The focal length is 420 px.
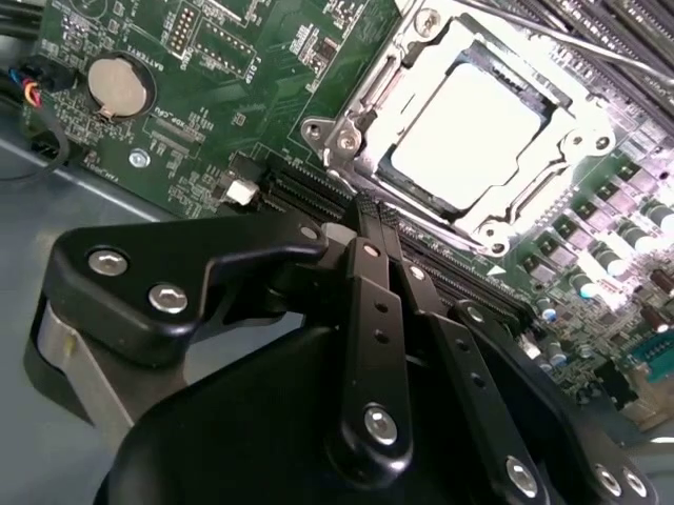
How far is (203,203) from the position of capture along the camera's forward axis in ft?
0.569

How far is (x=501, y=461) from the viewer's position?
65 millimetres

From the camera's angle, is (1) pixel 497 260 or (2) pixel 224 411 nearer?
(2) pixel 224 411

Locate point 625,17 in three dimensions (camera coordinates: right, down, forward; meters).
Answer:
(0.093, -0.075, 0.133)

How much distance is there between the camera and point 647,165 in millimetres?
161

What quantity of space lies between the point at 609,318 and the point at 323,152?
6.35 inches

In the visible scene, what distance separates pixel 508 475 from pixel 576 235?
0.135 meters

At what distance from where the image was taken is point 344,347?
0.078m

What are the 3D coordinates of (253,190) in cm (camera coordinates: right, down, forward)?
(-3.0, -2.2, 15.2)

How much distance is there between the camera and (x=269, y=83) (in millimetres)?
148

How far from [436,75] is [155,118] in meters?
0.103

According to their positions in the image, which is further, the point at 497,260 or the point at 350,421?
the point at 497,260

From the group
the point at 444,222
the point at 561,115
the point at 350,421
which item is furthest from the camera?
the point at 444,222

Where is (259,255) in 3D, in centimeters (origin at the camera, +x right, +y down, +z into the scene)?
(-1.7, 0.1, 9.7)

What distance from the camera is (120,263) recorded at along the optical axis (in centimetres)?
7.4

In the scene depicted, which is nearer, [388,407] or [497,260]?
[388,407]

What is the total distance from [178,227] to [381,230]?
69 millimetres

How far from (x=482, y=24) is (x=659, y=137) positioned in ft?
0.272

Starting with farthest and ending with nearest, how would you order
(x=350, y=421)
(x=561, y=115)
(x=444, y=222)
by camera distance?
1. (x=444, y=222)
2. (x=561, y=115)
3. (x=350, y=421)

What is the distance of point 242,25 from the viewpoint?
0.455 ft

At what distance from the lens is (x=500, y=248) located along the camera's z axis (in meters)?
0.183

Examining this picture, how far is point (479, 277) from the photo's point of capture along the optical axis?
0.190 metres

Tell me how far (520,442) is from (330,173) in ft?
0.376
